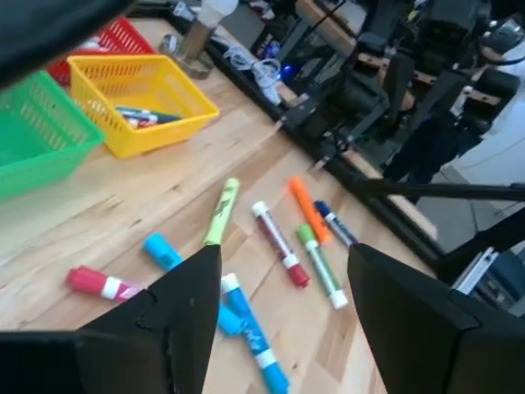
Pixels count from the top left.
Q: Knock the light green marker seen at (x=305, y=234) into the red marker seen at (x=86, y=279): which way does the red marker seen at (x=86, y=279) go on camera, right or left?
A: left
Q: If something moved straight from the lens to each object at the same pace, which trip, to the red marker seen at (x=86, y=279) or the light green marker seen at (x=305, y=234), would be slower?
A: the light green marker
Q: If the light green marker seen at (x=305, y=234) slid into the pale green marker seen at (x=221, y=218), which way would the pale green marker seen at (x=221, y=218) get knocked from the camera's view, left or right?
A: left
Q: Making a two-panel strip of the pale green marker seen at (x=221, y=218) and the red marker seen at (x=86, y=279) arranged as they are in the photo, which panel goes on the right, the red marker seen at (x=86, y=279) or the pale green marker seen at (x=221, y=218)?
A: the pale green marker
